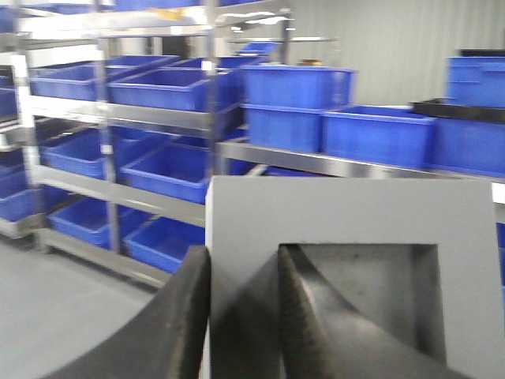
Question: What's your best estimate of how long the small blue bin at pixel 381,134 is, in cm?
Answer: 36

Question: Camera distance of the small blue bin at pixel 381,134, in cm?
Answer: 132

